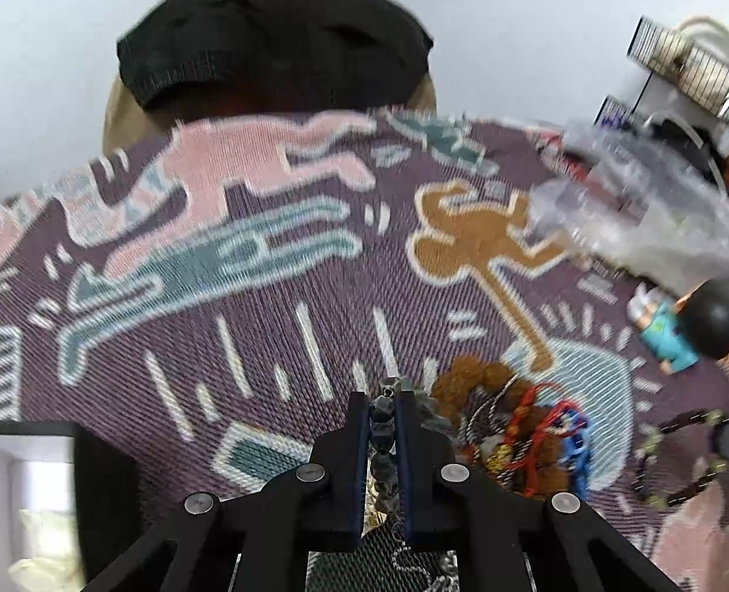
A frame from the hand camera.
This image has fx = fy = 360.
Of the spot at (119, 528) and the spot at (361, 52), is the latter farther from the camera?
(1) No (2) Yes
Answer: 2
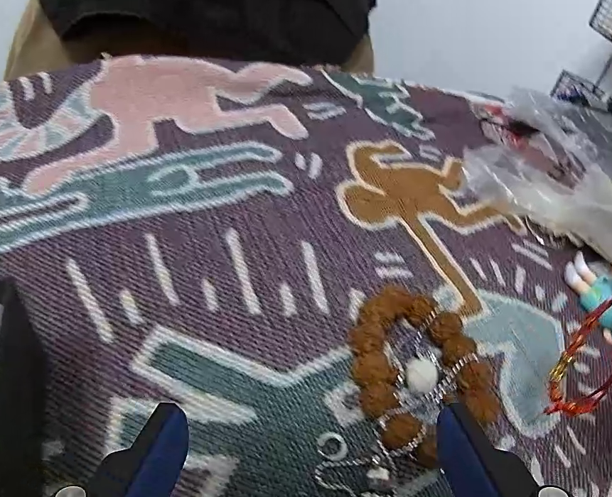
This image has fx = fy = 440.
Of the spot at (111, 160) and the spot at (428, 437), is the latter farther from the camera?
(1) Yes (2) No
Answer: 2
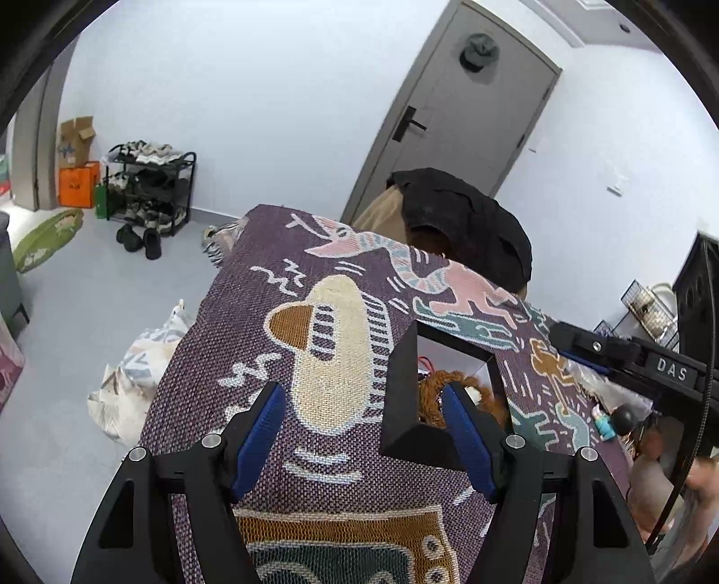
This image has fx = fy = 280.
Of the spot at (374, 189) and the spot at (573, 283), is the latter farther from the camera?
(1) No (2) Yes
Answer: 1
